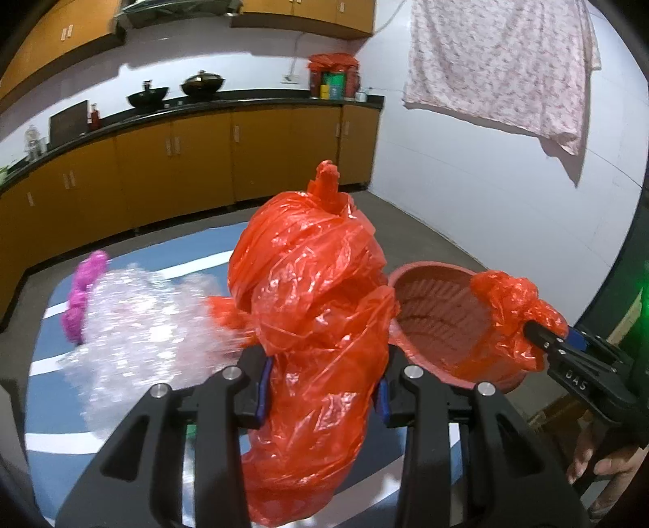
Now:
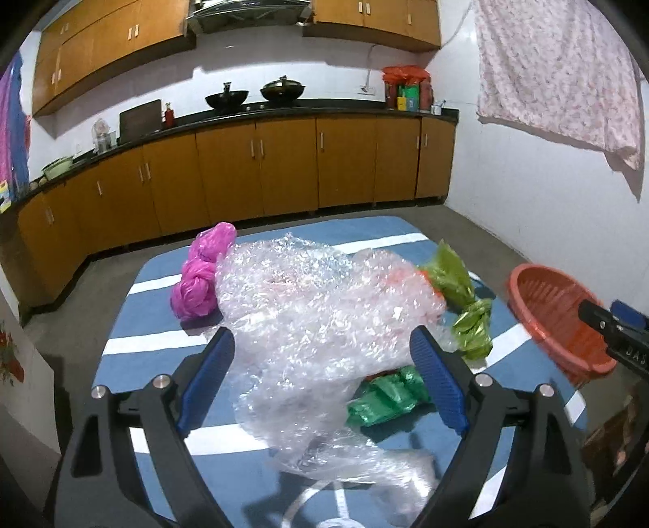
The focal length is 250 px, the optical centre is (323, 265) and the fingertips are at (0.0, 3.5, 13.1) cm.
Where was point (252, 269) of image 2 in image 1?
[105, 300]
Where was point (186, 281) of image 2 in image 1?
[69, 310]
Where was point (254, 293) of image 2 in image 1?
[105, 320]
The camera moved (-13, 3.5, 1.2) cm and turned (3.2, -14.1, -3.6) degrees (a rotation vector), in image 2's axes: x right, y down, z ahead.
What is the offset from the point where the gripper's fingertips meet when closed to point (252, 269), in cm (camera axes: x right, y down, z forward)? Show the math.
Same point in image 1: (105, 300)
Lens distortion: too large to triangulate
Depth ≈ 23.8 cm
Right of the camera ≈ -7.0 cm
Down from the camera ≈ 0.4 cm
From the fingertips = (right, down, depth) - fingertips = (-7.0, 0.4, 23.8) - (0.0, 3.5, 13.1) = (-7.0, -3.1, 10.7) cm
Between the fingers? no
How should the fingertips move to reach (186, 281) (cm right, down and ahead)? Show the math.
Same point in image 1: (69, 310)
Lens distortion: too large to triangulate
Depth ≈ 25.8 cm
Right of the camera ≈ -15.9 cm
Down from the camera ≈ 1.9 cm
From the fingertips = (right, down, depth) - fingertips = (-15.9, 1.9, 25.8) - (0.0, 3.5, 13.1) = (-15.9, -1.6, 12.7) cm
Between the fingers? no
